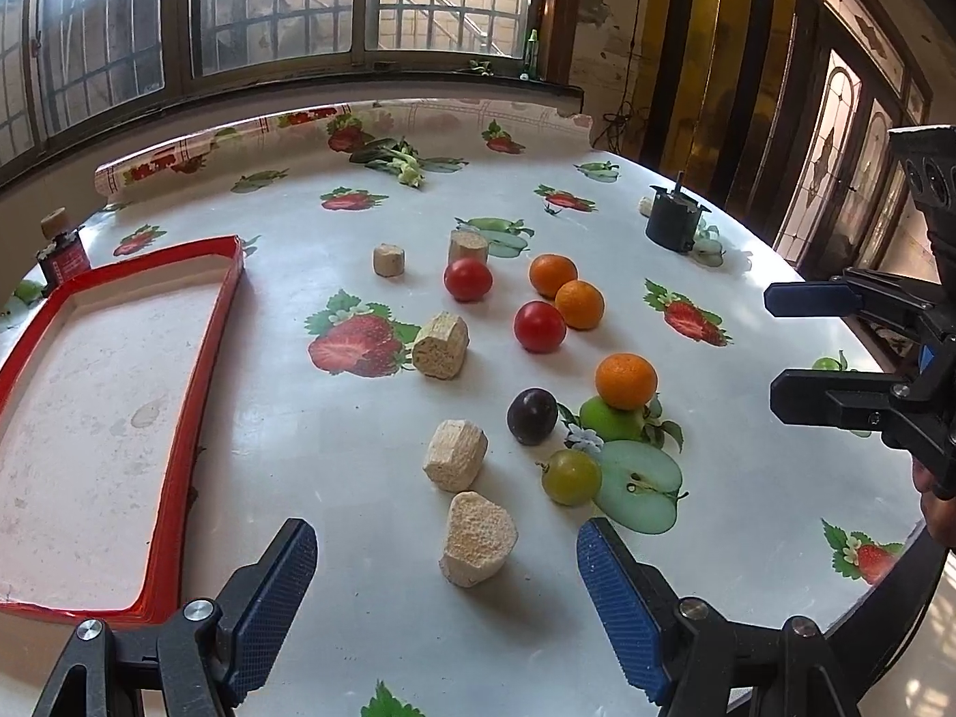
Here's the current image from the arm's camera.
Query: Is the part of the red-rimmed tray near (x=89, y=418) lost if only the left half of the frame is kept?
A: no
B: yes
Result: A
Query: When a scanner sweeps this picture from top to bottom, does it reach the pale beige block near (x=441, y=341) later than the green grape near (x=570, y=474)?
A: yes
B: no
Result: B
